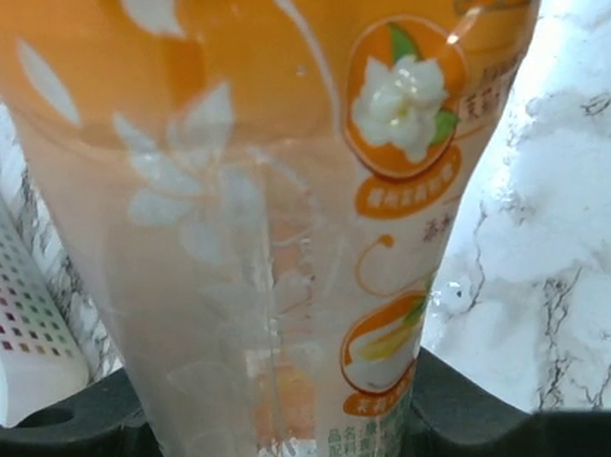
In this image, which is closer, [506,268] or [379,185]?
[379,185]

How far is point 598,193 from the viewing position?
26.9cm

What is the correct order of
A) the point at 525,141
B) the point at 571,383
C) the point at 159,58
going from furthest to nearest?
1. the point at 525,141
2. the point at 571,383
3. the point at 159,58

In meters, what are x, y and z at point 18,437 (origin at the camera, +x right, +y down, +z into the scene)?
(-0.031, 0.023, 0.063)

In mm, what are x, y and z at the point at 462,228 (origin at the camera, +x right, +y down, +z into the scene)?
(80, 0, 293)

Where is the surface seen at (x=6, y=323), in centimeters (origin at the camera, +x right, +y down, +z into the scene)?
(-16.2, 5.1, 31.6)

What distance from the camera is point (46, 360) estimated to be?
328mm

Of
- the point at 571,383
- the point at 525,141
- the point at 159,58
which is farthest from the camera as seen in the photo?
the point at 525,141

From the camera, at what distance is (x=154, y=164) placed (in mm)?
46

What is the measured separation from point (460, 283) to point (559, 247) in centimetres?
5.0

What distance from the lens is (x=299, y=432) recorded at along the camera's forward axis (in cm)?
6.3

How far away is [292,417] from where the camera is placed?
61 mm

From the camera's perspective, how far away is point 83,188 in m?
0.048

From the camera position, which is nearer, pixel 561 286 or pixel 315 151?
pixel 315 151

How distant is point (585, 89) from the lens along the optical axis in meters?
0.278

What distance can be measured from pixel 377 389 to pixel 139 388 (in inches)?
1.02

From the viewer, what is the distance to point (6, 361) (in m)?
0.284

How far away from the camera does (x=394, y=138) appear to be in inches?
1.83

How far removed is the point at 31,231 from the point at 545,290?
33.7cm

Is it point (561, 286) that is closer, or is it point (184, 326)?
point (184, 326)

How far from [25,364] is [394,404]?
289mm

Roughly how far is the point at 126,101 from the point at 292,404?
0.034 m

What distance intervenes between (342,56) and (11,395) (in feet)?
0.925
